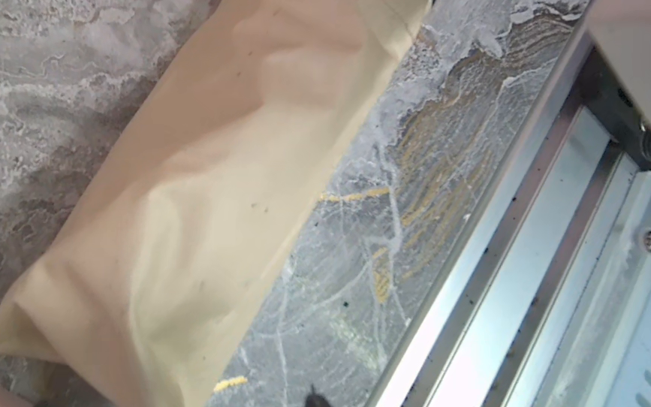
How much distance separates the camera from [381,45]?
0.507 feet

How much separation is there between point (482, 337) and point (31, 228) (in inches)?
7.09

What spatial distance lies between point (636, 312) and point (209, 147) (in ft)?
0.760

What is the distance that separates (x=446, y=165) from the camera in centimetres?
23.3

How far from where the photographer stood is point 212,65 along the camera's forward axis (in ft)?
0.466

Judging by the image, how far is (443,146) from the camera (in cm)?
23.3

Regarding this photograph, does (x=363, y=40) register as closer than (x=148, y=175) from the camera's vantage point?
No

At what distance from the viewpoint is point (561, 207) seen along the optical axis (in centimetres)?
26.6

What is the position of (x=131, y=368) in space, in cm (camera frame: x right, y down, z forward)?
(-4.5, 3.6, 11.5)

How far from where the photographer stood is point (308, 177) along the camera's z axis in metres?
0.141

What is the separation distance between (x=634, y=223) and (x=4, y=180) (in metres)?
0.276

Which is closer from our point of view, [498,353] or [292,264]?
[292,264]

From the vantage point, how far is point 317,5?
14.5 cm

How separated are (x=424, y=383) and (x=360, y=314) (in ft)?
0.120

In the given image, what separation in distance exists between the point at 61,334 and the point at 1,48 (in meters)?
0.089

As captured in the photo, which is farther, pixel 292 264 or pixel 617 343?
pixel 617 343

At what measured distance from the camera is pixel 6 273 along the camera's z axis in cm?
13.9

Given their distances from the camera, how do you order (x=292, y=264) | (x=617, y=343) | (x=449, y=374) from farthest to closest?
(x=617, y=343), (x=449, y=374), (x=292, y=264)

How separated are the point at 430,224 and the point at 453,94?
5.4 cm

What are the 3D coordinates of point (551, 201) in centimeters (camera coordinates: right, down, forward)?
(9.5, -0.3, 26.3)

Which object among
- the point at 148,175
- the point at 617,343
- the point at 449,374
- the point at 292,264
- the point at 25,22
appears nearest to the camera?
the point at 148,175

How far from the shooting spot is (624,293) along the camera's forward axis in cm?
27.7

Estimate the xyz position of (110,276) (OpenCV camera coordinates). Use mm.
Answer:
(-49, 16, 110)
